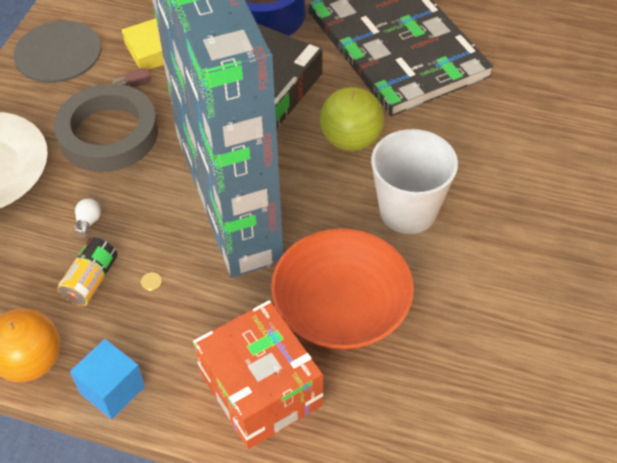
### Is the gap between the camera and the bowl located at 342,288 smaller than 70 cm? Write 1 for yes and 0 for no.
0

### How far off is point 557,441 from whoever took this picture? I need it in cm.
approximately 82.2 cm

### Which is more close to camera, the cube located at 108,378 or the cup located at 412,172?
the cube

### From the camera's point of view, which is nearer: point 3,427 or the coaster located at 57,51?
the coaster located at 57,51

